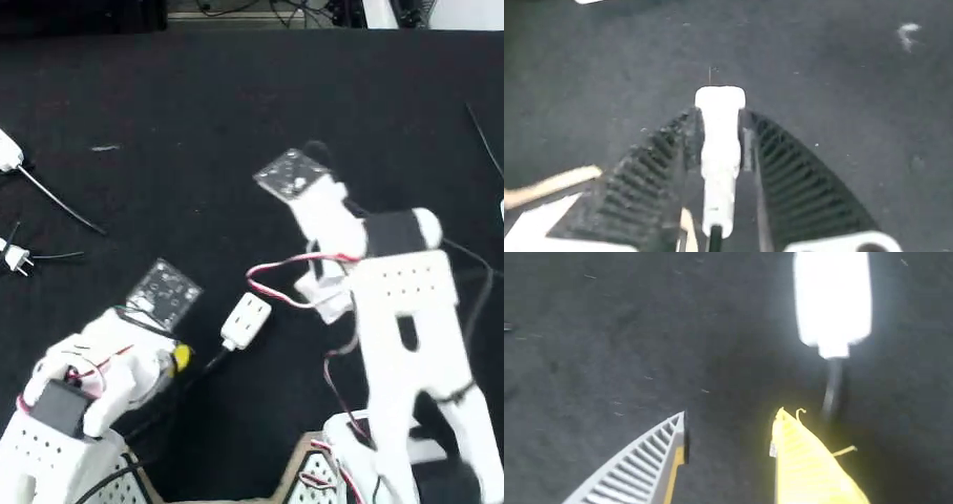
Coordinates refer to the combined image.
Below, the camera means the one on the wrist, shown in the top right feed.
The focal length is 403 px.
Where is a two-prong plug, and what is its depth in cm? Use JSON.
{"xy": [719, 128], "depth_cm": 12.9}
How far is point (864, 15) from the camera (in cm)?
19.9
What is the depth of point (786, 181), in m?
0.098
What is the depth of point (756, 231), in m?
0.239
